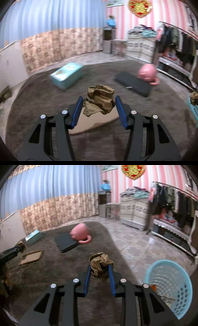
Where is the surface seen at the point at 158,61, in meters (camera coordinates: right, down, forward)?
(1.567, -0.444, 1.523)

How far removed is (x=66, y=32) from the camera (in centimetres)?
181.2

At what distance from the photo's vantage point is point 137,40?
5.306ft

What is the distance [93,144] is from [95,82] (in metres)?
0.213

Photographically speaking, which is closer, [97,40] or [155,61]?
[155,61]

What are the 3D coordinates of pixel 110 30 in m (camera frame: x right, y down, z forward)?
(0.416, -1.703, 2.266)

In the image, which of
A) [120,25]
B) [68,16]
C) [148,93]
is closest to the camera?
[148,93]

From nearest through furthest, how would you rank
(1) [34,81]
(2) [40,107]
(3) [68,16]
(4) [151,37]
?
(2) [40,107] < (1) [34,81] < (4) [151,37] < (3) [68,16]

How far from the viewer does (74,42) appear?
214.7cm

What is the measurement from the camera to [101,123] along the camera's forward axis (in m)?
0.156

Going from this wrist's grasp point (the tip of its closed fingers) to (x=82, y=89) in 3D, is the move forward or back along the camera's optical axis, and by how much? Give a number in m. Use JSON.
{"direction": "forward", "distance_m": 0.127}

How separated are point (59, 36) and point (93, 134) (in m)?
2.353

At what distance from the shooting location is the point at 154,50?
1.465m

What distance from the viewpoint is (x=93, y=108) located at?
11.2cm

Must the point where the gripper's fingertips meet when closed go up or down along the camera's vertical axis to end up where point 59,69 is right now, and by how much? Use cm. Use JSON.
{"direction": "up", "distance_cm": 7.0}

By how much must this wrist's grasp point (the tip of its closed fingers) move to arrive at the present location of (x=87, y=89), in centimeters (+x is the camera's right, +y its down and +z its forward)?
(-4.1, 0.1, 13.2)

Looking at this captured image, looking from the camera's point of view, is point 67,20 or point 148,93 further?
point 67,20

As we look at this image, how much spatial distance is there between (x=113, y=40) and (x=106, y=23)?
830 millimetres

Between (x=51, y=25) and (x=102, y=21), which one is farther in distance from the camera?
(x=102, y=21)

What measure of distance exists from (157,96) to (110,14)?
128.77 inches

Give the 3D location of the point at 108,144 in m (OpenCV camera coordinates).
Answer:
(0.018, 0.132, 0.112)

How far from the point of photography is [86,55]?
7.888 feet

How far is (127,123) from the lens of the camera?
60 millimetres

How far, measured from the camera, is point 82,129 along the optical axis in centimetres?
14.0

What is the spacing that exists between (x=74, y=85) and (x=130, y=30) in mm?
2090

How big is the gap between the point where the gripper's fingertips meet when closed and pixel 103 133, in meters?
0.084

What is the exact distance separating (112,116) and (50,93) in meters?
0.219
